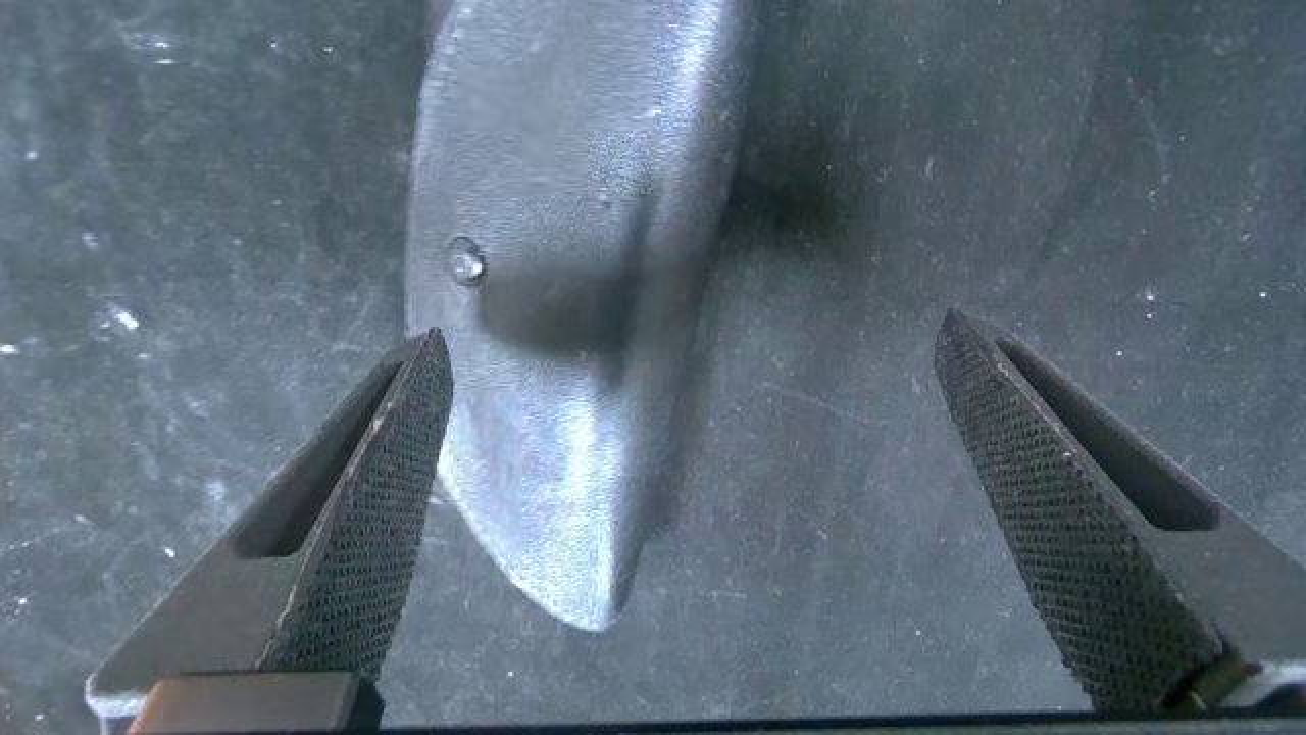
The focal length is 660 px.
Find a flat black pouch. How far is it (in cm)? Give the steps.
Position in the image: (551, 409)
Endpoints: (404, 282), (690, 318)
Size in the image = √((690 − 404)² + (318 − 282)²) = 288 px
Real size ≈ 6.3 cm
Depth = focal length × real size ÷ size in the image = 660 × 6.3 ÷ 288 = 14.4 cm
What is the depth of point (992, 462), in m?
0.10
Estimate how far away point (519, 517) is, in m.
0.15
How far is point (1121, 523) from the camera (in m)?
0.07
